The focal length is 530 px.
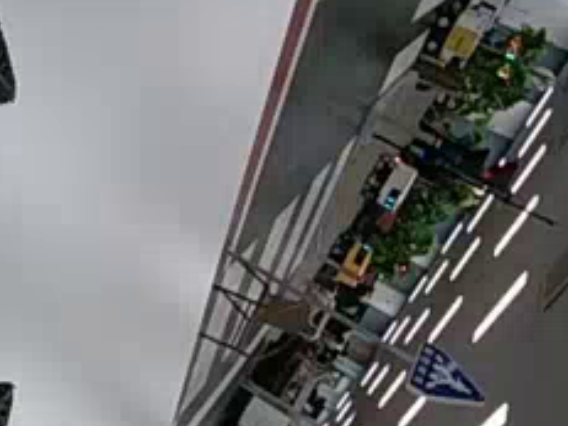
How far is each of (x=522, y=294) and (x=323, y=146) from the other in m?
3.168

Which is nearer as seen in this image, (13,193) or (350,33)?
(13,193)

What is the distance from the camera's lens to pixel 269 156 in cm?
377.7

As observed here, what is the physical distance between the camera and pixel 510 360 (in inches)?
227.74

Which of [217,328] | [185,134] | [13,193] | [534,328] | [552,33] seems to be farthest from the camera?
[552,33]

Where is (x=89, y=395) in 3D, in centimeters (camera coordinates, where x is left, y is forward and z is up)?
(19.9, 51.9, -18.7)

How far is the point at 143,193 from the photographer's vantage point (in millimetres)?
414

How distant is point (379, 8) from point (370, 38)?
0.898 ft

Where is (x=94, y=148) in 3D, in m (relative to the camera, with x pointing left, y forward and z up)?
(0.118, 0.324, 0.040)

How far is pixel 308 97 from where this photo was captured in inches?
156.19

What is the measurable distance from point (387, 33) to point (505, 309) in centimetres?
363.2

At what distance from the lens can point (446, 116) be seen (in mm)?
8828

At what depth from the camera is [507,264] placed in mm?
7649

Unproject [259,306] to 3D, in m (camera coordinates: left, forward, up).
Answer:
(0.185, 3.827, -0.677)

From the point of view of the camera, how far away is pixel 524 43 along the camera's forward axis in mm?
9200

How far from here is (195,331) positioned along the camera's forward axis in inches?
31.28

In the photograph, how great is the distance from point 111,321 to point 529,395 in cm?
523.8

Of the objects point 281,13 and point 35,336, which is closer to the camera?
point 35,336

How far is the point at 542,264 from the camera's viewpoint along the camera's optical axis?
641.4 cm

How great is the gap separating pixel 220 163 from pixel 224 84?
103 millimetres

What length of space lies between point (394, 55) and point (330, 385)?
20.766ft

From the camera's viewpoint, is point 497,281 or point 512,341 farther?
point 497,281

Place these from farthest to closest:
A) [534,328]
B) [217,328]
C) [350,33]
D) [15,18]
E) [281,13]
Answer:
[534,328] > [217,328] > [350,33] > [281,13] > [15,18]
